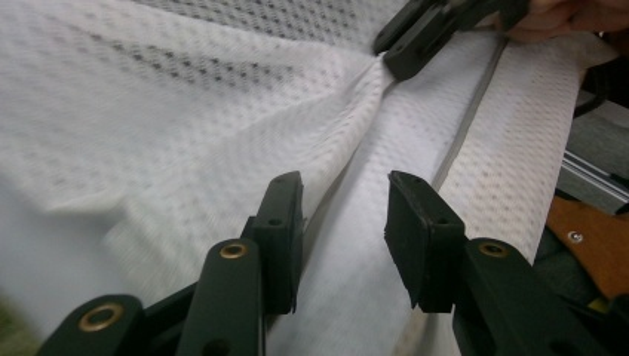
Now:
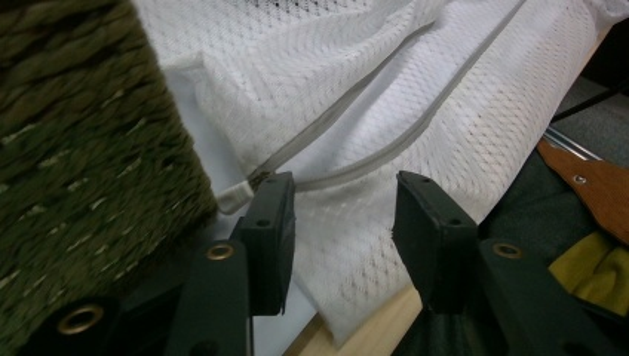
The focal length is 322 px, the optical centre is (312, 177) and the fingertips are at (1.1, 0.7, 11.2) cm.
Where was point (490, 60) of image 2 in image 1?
[477, 135]
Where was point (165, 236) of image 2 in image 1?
out of view
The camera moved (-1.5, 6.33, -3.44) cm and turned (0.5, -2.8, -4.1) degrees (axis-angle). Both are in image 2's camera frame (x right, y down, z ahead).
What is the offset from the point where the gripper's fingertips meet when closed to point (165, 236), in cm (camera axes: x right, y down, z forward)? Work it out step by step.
In image 1: out of view, so can't triangulate
Depth ≈ 11.9 cm
Right of the camera = (x − centre x) × depth / focal length = (165 − 312) × 11.9 / 322 = -5.4 cm
Down from the camera = (y − centre y) × depth / focal length = (236 − 177) × 11.9 / 322 = 2.2 cm
Offset = (right, down, depth) − fingertips = (-5.4, 2.2, 11.9) − (1.1, 0.7, 11.2) = (-6.5, 1.5, 0.7) cm
Between the fingers? no
